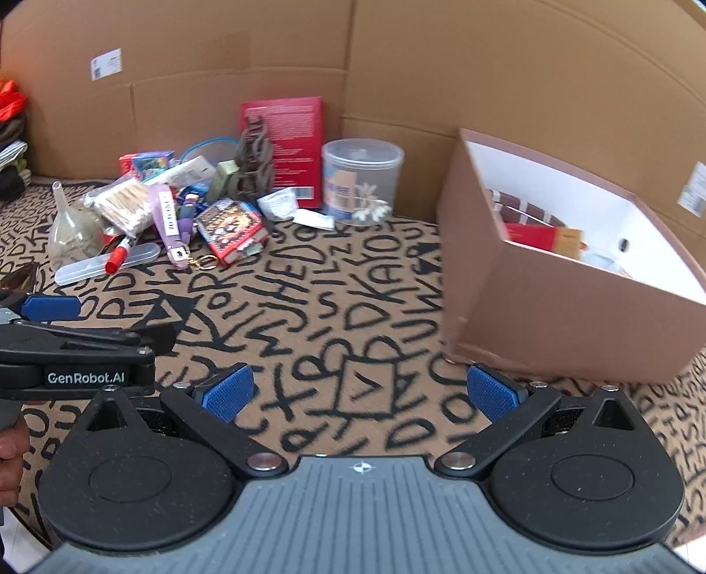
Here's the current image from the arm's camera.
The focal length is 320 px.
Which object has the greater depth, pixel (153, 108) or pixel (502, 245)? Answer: Probably pixel (153, 108).
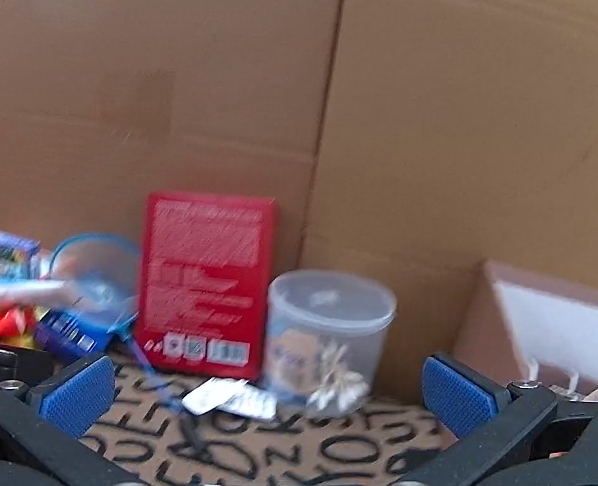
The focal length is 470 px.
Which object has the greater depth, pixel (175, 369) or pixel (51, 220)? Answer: Probably pixel (51, 220).
